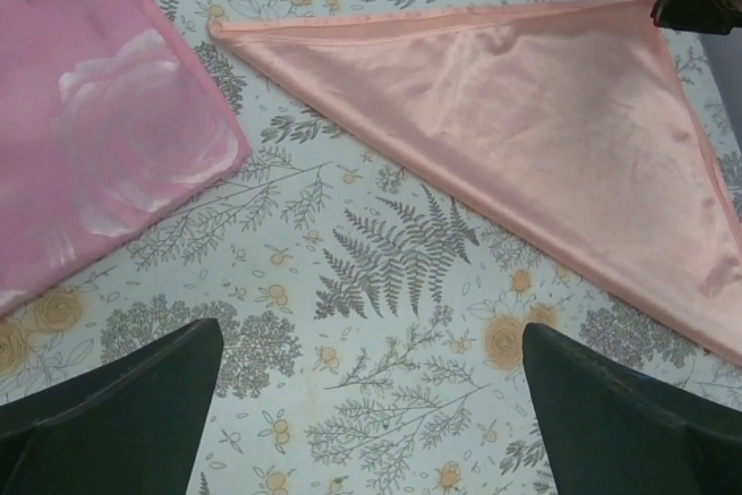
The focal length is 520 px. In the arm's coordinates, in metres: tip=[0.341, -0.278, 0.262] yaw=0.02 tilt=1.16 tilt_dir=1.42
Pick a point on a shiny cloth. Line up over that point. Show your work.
Shiny cloth: at (545, 114)
Going straight down, the gripper lands at: (253, 373)
Gap right in the image ≈ 0.256 m
Gap up in the image ≈ 0.247 m
Image right, in the arm's axes = (cos(yaw), sin(yaw)) = (cos(0.02), sin(0.02)) = (1.000, 0.020)
Image up, in the arm's axes = (-sin(yaw), cos(yaw)) = (-0.020, 1.000)
Move = gap right × image right + gap up × image up = 0.256 × (1.000, 0.020) + 0.247 × (-0.020, 1.000) = (0.251, 0.252) m
Goal = tip + move = (0.341, -0.278) + (0.251, 0.252) = (0.592, -0.026) m
Distance to move = √(0.251² + 0.252²) = 0.356 m
Lined up already (within 0.02 m)? 0.356 ≥ 0.02, so no
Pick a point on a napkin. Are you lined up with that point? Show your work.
Napkin: at (102, 124)
Going straight down, the gripper lands at: (253, 373)
Gap right in the image ≈ -0.115 m
Gap up in the image ≈ 0.163 m
Image right, in the arm's axes = (cos(yaw), sin(yaw)) = (cos(0.02), sin(0.02)) = (1.000, 0.020)
Image up, in the arm's axes = (-sin(yaw), cos(yaw)) = (-0.020, 1.000)
Move = gap right × image right + gap up × image up = -0.115 × (1.000, 0.020) + 0.163 × (-0.020, 1.000) = (-0.118, 0.161) m
Goal = tip + move = (0.341, -0.278) + (-0.118, 0.161) = (0.223, -0.117) m
Distance to move = √((-0.118)² + 0.161²) = 0.200 m
Lined up (within 0.02 m)? 0.200 ≥ 0.02, so no
